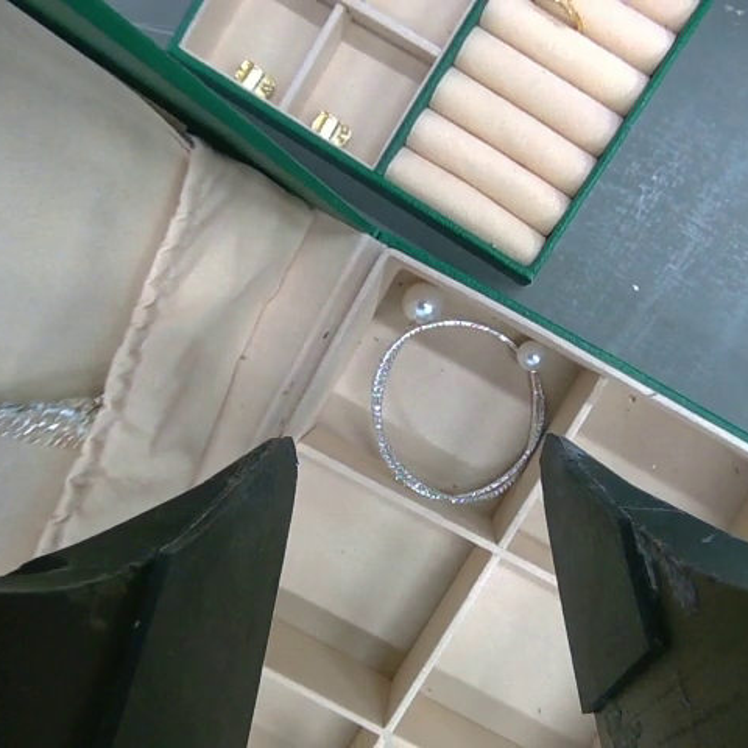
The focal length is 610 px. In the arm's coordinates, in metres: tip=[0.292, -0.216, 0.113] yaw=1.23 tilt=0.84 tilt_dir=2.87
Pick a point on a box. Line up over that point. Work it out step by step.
Box: pixel (388, 66)
Where the gripper would land: (437, 416)
Gap right in the image ≈ -0.018 m
Gap up in the image ≈ 0.134 m
Image right, in the arm's axes = (cos(yaw), sin(yaw)) = (cos(1.23), sin(1.23)) = (0.334, 0.942)
Image up, in the arm's axes = (-sin(yaw), cos(yaw)) = (-0.942, 0.334)
Move = gap right × image right + gap up × image up = -0.018 × (0.334, 0.942) + 0.134 × (-0.942, 0.334) = (-0.132, 0.028) m
Target = tip + move = (0.292, -0.216) + (-0.132, 0.028) = (0.160, -0.188) m
Length of the move = √((-0.132)² + 0.028²) = 0.135 m
Lined up before the move (within 0.02 m)? 0.135 ≥ 0.02, so no
